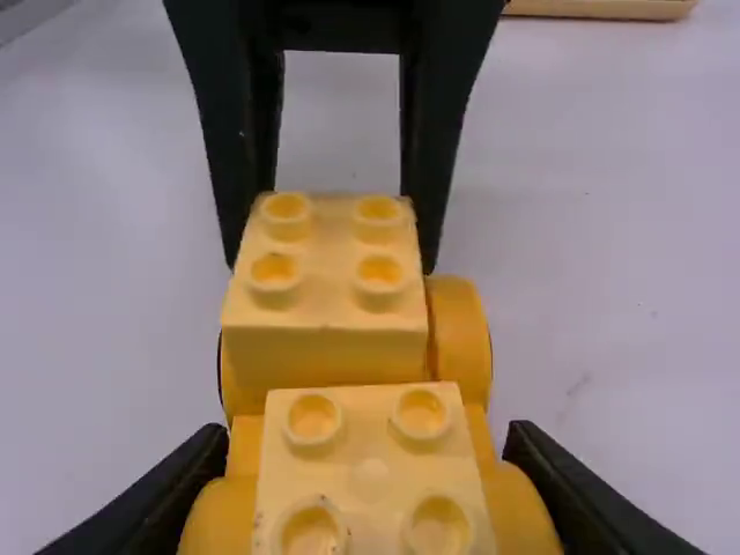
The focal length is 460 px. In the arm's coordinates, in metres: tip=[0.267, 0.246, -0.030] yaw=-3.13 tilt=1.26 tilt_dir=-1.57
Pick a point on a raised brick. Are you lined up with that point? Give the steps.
Raised brick: at (325, 301)
Spot straight below the gripper: (374, 449)
Error right in the picture ≈ -0.010 m
Error up in the picture ≈ 0.008 m
Picture right, in the arm's axes = (cos(yaw), sin(yaw)) = (cos(-3.13), sin(-3.13)) = (-1.000, -0.012)
Picture up, in the arm's axes = (-sin(yaw), cos(yaw)) = (0.012, -1.000)
Move = error right × picture right + error up × picture up = -0.010 × (-1.000, -0.012) + 0.008 × (0.012, -1.000) = (0.010, -0.008) m
Goal = tip + move = (0.267, 0.246) + (0.010, -0.008) = (0.277, 0.238) m
Distance to move = √(0.010² + (-0.008)²) = 0.013 m
Lined up (within 0.02 m)? 0.013 < 0.02, so yes
